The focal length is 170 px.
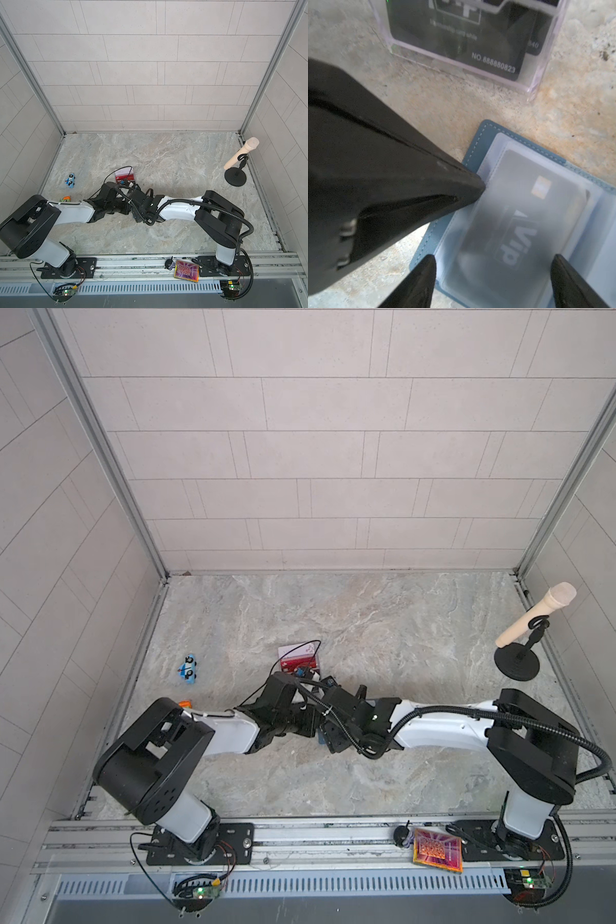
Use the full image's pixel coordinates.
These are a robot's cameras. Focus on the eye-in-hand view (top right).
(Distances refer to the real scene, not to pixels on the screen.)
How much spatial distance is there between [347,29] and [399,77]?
0.170 feet

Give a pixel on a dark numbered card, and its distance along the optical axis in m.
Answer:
(492, 48), 0.100 m

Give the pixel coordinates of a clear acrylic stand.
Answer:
(539, 77)

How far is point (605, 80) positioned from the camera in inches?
3.98

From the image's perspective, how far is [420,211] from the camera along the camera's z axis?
0.286ft

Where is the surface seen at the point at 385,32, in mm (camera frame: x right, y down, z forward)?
(-47, -72, 126)

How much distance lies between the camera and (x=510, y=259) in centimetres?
9.4

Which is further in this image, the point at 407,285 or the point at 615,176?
the point at 615,176

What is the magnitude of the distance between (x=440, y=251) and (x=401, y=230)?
3.7cm

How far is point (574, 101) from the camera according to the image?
0.342 ft

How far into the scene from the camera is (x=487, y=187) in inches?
4.02

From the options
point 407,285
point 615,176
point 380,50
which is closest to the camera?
point 407,285

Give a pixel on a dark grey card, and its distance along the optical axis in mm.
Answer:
(521, 213), 95 mm

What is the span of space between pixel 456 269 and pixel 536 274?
0.154 feet

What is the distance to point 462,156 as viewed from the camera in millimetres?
117

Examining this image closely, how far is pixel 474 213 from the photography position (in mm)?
103

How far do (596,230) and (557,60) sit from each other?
0.336 feet

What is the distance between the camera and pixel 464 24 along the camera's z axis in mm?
100

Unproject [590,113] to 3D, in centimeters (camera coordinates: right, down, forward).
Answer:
(8.3, -2.5, 10.1)

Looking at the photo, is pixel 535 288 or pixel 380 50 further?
pixel 380 50
